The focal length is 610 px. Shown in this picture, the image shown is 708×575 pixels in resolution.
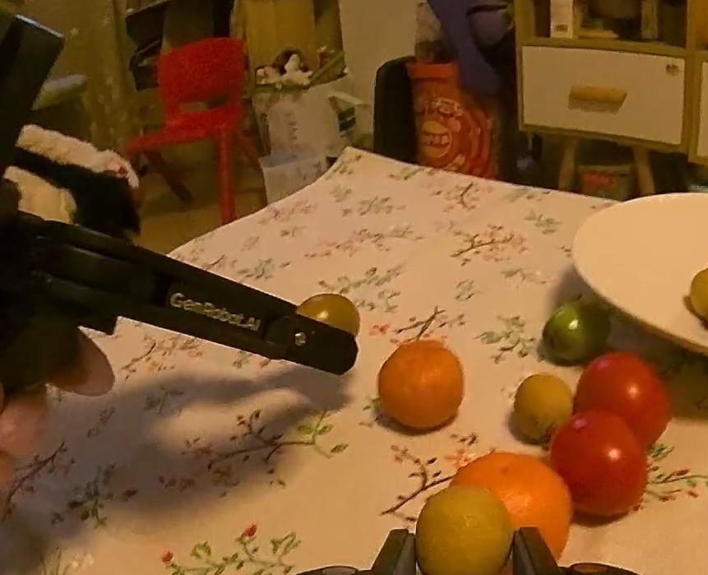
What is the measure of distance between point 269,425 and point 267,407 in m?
0.014

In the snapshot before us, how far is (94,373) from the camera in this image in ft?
0.638

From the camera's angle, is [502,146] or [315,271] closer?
[315,271]

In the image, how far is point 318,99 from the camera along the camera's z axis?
1.699 m

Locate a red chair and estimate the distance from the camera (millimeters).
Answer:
[196,99], 1764 millimeters

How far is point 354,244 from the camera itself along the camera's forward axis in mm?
434

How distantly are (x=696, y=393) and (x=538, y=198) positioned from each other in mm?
262

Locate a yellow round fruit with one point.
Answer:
(464, 536)

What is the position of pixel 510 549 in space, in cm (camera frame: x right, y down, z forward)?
(3.7, 6.4, 13.6)

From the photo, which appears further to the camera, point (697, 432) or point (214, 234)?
point (214, 234)

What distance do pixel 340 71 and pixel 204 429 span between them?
169.8 centimetres

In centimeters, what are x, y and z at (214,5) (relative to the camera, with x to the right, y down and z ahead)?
(-50.5, -97.5, 191.2)

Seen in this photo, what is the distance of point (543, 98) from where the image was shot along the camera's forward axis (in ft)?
4.088

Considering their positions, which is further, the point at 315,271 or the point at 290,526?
the point at 315,271

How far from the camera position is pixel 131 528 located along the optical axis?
22.5 cm

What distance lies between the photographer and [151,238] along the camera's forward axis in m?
1.640

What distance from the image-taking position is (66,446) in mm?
282

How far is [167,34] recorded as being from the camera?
7.069 feet

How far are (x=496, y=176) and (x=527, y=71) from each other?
1.143 ft
